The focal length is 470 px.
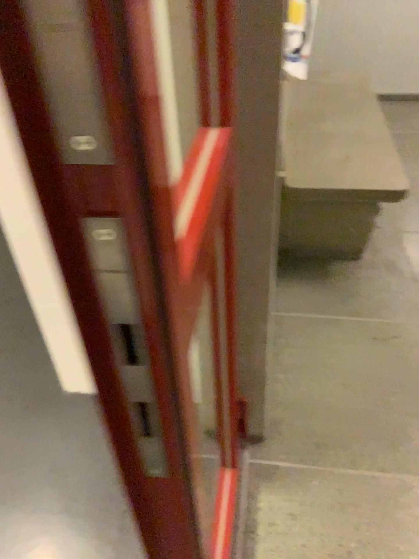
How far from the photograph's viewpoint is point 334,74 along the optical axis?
126 inches

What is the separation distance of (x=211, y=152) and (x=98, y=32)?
45 cm

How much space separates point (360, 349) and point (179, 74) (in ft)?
4.41

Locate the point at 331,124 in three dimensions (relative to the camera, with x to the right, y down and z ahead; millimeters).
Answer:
(647, -782, 2465)

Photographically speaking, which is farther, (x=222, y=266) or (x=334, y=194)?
(x=334, y=194)

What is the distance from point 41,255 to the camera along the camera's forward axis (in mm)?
1323

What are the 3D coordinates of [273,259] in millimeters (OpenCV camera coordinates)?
(295, -63, 2156)

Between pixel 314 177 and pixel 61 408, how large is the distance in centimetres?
136

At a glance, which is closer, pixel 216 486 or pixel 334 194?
pixel 216 486

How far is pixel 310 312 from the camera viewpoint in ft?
6.59

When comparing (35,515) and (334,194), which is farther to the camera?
(334,194)

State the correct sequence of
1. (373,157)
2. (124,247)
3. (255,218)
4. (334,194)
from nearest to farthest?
(124,247) < (255,218) < (334,194) < (373,157)

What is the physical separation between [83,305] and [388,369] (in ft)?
5.34

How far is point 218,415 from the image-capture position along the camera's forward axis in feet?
3.98

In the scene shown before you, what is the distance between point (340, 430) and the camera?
1.54 meters

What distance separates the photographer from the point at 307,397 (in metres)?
1.65

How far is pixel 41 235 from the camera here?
4.26 feet

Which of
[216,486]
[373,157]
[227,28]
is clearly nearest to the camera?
[227,28]

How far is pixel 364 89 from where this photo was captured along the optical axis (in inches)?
114

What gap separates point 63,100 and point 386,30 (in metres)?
4.20

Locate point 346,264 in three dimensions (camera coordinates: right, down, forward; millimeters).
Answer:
(665, -45, 2254)

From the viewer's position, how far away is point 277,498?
1372 millimetres

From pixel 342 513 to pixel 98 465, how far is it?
747 mm
